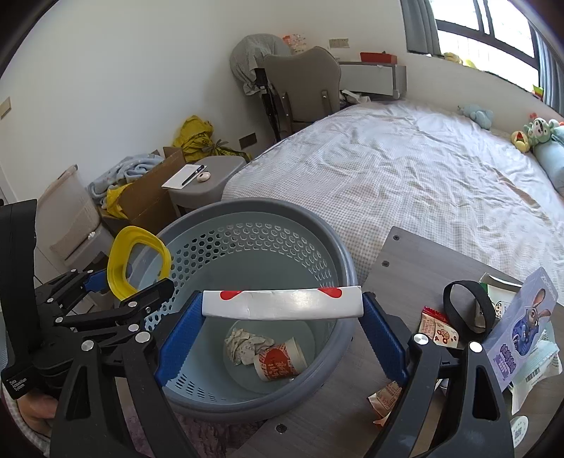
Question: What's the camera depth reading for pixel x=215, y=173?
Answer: 77.3 centimeters or so.

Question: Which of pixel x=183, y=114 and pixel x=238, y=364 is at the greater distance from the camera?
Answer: Looks like pixel x=183, y=114.

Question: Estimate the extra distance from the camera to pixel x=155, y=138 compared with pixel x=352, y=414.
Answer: Depth difference is 89.4 centimeters.

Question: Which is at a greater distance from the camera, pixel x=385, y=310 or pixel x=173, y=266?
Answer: I think pixel x=173, y=266.

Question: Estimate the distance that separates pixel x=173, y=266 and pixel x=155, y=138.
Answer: It's about 111.0 centimeters.

